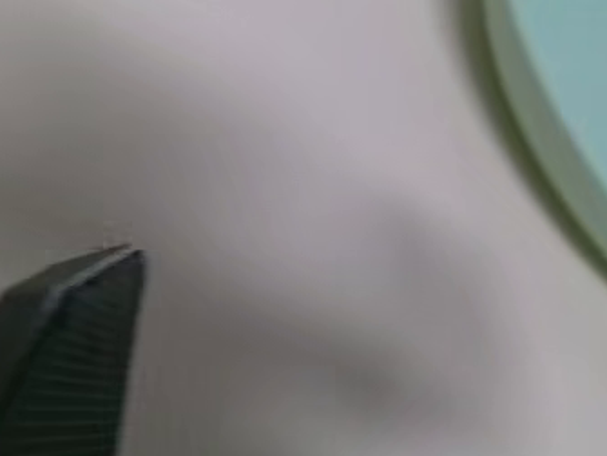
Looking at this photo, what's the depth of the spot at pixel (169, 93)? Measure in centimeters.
14.3
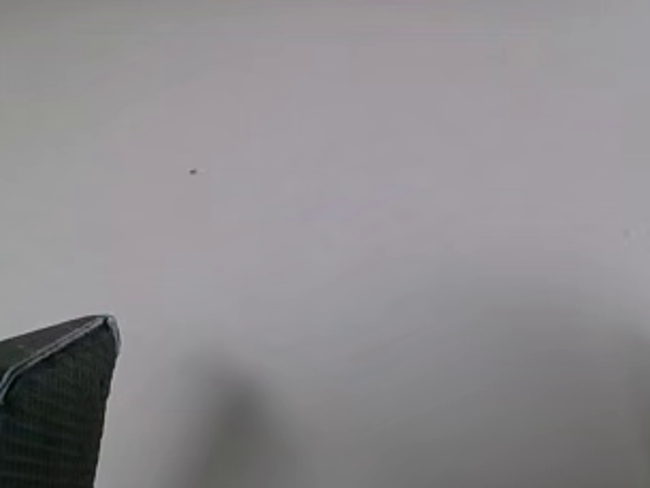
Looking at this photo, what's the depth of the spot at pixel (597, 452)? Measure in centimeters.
11.7
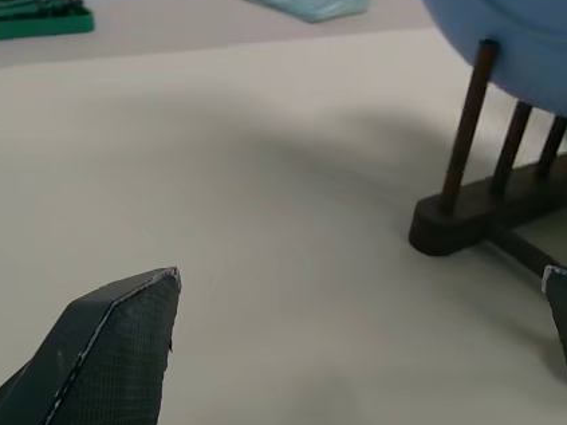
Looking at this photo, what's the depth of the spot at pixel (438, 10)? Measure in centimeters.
23.3
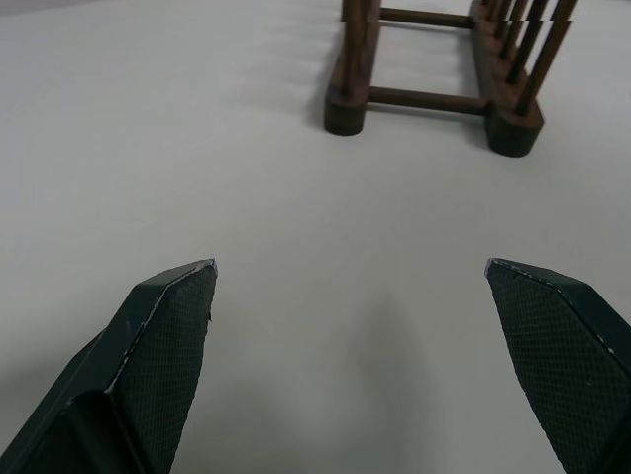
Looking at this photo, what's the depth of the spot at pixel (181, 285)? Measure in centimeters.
8.0
